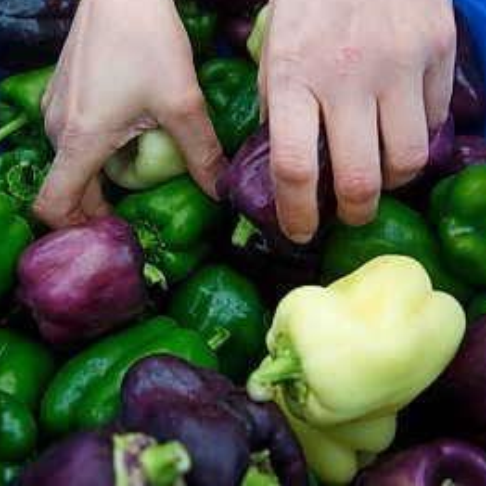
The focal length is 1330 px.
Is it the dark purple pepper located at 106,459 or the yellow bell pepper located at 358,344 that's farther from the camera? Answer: It's the yellow bell pepper.
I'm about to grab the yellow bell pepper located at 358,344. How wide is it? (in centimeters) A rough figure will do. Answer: Somewhere near 6 centimeters.
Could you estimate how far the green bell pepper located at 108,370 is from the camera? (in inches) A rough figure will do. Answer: Its depth is about 24 inches.
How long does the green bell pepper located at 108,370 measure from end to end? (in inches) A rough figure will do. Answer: 4 inches end to end.
